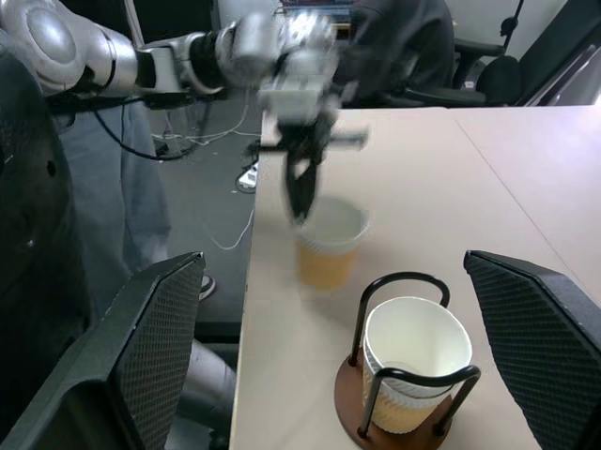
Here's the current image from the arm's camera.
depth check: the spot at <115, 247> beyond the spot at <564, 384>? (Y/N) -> Y
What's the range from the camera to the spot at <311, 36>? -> 13.5 in
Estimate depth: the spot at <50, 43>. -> 11.9 in
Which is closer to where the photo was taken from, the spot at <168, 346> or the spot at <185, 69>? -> the spot at <168, 346>
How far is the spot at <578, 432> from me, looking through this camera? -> 2.6 in
